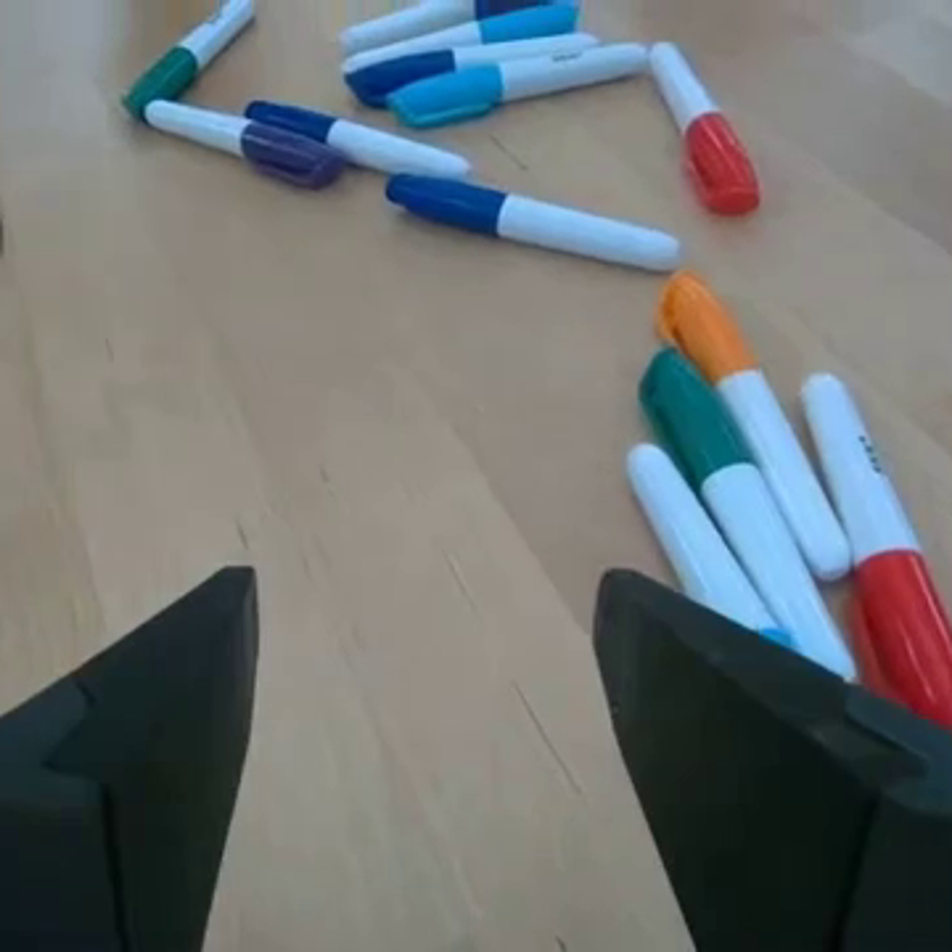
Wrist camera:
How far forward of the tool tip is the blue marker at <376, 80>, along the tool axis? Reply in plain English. The forward distance from the fingertips along the approach axis to the blue marker at <376, 80> is 24 cm.
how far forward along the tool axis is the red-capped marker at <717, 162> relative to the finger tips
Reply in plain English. The gripper's remaining advance to be level with the red-capped marker at <717, 162> is 17 cm.
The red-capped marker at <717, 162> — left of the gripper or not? Nope
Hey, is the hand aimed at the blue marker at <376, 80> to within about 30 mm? Nope
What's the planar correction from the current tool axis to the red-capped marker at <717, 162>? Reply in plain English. The sideways and vertical offset from the gripper's axis to the red-capped marker at <717, 162> is 10 cm to the right and 5 cm up.
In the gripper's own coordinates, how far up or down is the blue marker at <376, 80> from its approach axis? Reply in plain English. The up/down offset of the blue marker at <376, 80> from the tool axis, in the gripper's own frame, is 8 cm up.
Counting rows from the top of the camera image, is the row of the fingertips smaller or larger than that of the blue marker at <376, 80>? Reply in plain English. The row number is larger for the fingertips.
